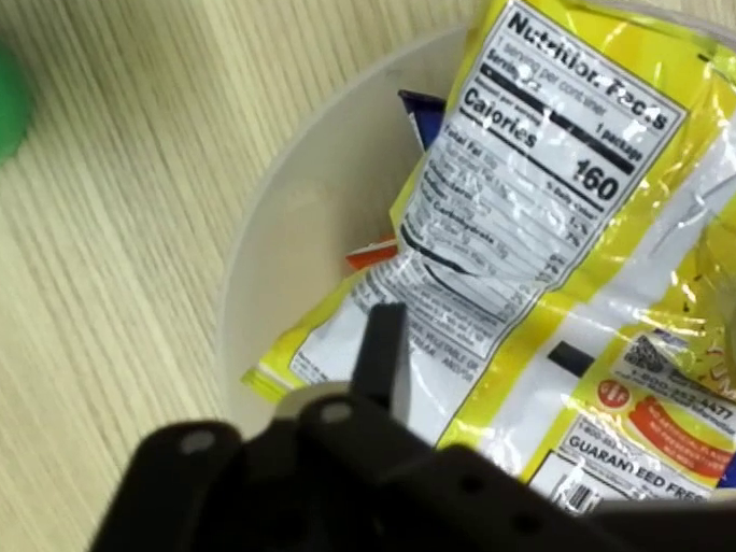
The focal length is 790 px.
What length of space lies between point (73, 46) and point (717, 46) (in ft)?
0.70

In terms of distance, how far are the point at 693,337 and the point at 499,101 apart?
74 millimetres

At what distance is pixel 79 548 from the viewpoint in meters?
0.35

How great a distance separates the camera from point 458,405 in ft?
0.66

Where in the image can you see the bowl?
(305, 209)

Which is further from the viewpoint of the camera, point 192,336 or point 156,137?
point 192,336

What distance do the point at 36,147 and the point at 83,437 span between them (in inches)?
4.61

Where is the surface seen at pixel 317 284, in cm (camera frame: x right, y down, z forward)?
(-1.8, 0.3, 29.4)

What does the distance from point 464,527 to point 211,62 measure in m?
0.23

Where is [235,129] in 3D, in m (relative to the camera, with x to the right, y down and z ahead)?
(-0.047, -0.053, 0.288)

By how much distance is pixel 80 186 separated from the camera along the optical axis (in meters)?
0.30

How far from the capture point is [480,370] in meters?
0.20

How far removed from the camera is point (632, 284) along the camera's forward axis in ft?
0.59

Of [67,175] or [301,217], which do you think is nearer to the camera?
[301,217]

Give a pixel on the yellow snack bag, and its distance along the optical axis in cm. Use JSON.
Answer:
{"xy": [584, 217], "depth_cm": 17.5}

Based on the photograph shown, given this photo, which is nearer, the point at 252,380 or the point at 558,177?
the point at 558,177

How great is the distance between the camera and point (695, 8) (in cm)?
26.9

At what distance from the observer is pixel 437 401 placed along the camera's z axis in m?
0.20

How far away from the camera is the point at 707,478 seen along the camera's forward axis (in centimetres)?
18.7
